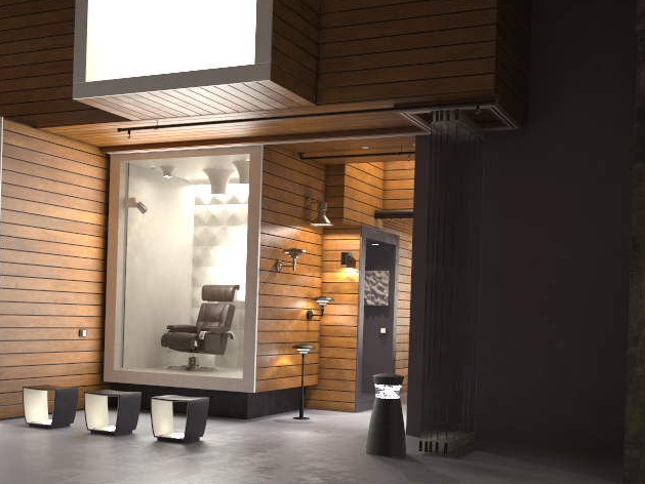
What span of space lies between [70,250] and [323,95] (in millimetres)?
3630

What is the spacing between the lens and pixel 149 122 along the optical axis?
9.18m

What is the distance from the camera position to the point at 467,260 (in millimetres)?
8334

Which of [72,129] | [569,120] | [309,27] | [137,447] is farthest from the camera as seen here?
[72,129]

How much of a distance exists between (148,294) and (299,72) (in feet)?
14.0

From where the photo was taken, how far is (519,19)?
852 centimetres

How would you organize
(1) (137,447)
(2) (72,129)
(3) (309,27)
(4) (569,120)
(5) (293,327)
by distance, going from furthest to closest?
1. (5) (293,327)
2. (2) (72,129)
3. (4) (569,120)
4. (3) (309,27)
5. (1) (137,447)

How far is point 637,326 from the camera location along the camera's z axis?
6.48 metres

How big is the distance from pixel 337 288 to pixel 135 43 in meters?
3.98

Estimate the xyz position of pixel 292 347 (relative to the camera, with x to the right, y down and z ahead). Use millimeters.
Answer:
(-337, 1190, 10223)

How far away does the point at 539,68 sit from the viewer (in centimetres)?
895

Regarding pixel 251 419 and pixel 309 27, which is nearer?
pixel 309 27

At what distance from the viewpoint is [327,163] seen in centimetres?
1136

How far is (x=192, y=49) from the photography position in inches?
386

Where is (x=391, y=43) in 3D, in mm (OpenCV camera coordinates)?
(586, -1703, 8059)

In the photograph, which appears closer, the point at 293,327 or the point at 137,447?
the point at 137,447

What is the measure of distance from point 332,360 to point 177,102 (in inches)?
168

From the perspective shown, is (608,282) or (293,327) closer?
(608,282)

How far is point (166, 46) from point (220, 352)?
3756 mm

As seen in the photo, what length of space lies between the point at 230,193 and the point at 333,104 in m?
3.97

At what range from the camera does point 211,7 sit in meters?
9.76

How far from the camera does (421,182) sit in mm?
9319

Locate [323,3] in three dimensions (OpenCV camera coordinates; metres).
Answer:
(0.00, -2.12, 8.35)
